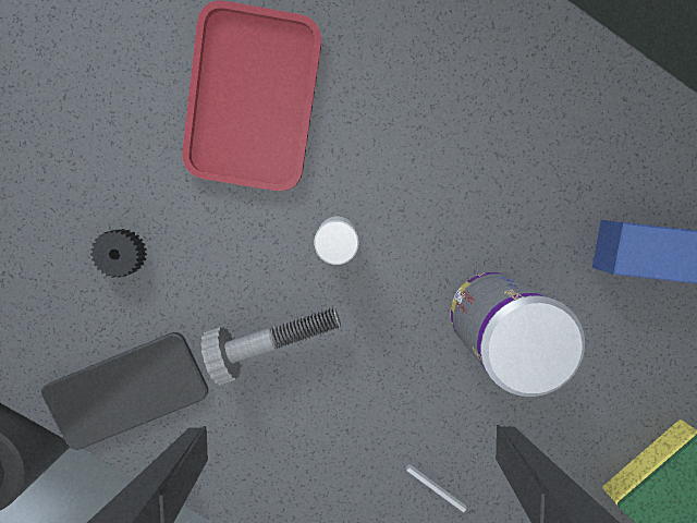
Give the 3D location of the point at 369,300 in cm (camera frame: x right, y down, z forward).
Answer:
(1.9, 3.5, 45.8)

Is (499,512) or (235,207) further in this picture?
(499,512)

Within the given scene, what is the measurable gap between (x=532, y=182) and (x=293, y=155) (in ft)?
0.695

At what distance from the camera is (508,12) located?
423mm

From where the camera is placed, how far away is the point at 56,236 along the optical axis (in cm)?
44.5

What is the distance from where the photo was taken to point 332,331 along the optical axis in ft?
1.514

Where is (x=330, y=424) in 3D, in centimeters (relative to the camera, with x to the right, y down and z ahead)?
(-1.7, 15.4, 47.4)

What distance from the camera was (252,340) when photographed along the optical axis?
429 millimetres

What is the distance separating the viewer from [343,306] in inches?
18.03

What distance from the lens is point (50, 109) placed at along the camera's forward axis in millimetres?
429

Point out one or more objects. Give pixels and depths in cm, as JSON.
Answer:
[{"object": "phone", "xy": [125, 391], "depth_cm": 45.8}, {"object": "can", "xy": [517, 333], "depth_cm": 35.0}, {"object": "gear", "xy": [111, 255], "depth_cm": 43.4}, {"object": "tray", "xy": [251, 95], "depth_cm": 42.7}, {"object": "block", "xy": [646, 252], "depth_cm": 41.5}, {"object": "bolt", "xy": [233, 351], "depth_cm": 42.8}]

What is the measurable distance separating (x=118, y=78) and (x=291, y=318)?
0.255 metres

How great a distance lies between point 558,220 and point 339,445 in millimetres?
291

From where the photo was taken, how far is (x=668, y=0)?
2.332 feet

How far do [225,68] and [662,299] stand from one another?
0.442 m

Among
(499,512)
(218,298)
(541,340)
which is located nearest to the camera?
(541,340)

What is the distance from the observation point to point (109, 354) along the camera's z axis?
461 millimetres

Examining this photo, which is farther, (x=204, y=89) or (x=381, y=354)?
(x=381, y=354)
